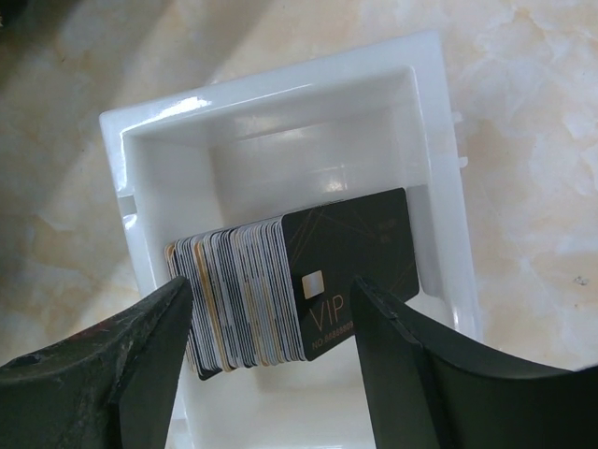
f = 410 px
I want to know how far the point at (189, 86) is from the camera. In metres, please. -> 0.217 m
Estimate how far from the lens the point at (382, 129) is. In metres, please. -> 0.205 m
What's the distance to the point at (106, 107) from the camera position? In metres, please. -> 0.226 m
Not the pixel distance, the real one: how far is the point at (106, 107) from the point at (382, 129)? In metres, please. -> 0.154 m
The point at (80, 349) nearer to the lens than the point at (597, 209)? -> Yes
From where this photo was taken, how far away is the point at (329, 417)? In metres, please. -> 0.206 m
